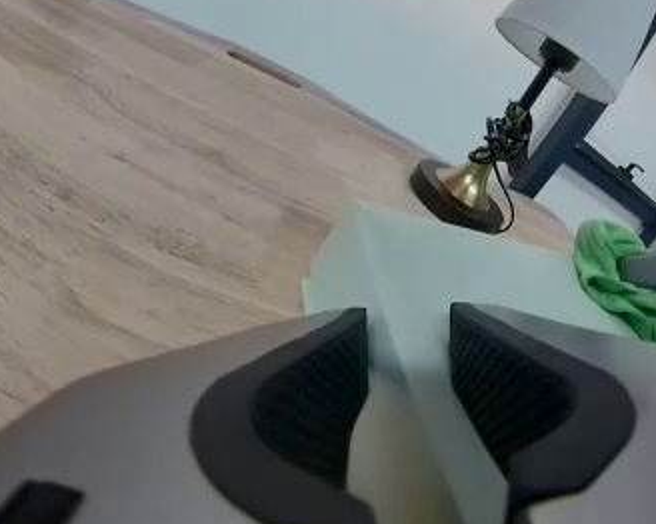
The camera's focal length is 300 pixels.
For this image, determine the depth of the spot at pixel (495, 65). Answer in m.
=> Approximately 0.617 m
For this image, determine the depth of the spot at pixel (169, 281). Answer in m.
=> Approximately 0.146 m
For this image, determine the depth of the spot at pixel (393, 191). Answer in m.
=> Approximately 0.304 m
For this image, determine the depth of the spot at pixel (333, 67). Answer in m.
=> Approximately 0.695 m
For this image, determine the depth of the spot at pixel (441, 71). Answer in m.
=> Approximately 0.658 m
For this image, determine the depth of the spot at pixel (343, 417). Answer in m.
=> Approximately 0.111 m
